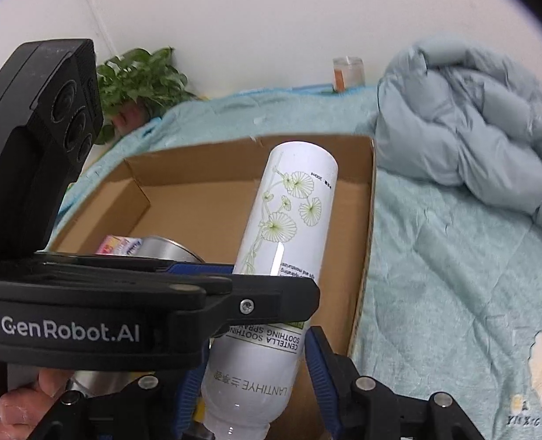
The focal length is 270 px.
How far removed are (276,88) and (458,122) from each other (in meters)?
0.604

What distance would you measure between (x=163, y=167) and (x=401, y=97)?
41.3 cm

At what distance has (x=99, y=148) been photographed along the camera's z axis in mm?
873

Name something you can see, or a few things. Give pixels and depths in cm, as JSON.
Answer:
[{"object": "white spray bottle", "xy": [292, 218], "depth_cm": 12.6}, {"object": "pale green cover", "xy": [452, 272], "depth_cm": 22.0}]

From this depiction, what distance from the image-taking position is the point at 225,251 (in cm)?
31.5

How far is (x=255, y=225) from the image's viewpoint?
130mm

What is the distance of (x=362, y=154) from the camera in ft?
1.072

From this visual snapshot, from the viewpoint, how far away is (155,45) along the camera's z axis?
776 mm

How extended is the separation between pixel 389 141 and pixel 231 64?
668 mm

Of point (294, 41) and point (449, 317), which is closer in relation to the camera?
point (449, 317)

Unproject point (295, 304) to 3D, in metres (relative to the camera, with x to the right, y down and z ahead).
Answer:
(0.009, 0.030, 0.093)

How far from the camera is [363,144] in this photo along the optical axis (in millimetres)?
316

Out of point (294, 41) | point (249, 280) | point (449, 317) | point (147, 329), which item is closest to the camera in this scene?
point (147, 329)

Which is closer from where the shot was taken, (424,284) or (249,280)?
(249,280)

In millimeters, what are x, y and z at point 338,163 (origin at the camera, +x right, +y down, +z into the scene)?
(90, -77, 349)

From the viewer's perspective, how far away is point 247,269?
11.8cm

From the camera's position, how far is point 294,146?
0.147m

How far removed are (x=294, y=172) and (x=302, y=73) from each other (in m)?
0.760
